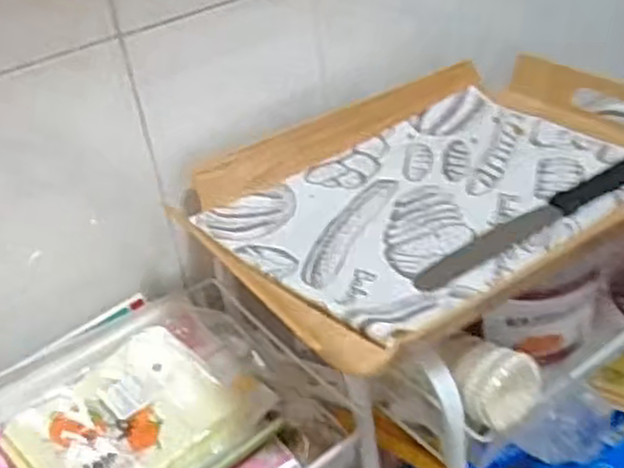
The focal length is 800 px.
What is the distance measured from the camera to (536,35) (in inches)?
39.88

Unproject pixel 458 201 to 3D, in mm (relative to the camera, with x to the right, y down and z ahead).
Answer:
(129, -29, 695)

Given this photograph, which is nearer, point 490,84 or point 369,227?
point 369,227

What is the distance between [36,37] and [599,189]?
47.6 cm

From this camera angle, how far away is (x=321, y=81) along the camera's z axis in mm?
825

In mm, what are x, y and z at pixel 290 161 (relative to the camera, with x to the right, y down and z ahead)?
(-21, -71, 784)

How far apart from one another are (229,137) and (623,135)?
376 mm

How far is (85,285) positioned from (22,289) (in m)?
0.05

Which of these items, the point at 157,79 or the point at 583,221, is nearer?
the point at 583,221

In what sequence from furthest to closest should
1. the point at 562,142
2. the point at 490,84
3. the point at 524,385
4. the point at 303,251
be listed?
the point at 490,84 > the point at 562,142 > the point at 303,251 > the point at 524,385

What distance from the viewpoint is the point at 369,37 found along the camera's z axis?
2.757 ft

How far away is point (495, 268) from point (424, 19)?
38.1 cm

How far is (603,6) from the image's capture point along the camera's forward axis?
1053 mm

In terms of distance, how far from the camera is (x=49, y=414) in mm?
678

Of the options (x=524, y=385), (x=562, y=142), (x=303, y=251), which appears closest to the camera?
(x=524, y=385)

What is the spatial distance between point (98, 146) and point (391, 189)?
26.2 cm

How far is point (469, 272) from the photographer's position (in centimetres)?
60.4

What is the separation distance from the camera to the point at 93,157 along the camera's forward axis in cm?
70.0

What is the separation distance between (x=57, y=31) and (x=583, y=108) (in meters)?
0.49

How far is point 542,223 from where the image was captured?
25.33 inches

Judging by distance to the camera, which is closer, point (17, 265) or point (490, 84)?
point (17, 265)

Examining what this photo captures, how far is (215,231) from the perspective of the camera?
2.303 ft

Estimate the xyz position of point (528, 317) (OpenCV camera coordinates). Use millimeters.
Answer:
(181, 70, 657)
